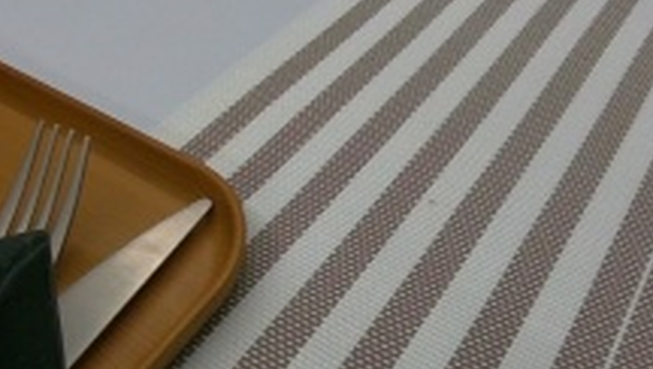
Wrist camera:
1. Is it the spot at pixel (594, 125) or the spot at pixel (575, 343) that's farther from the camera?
The spot at pixel (594, 125) is deeper.
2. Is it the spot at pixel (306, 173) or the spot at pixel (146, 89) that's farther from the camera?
The spot at pixel (146, 89) is deeper.
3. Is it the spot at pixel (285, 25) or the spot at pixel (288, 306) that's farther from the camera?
The spot at pixel (285, 25) is deeper.
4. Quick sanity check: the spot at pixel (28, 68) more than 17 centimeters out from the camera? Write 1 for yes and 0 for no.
1
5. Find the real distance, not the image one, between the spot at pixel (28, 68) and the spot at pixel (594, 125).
21.3 centimeters
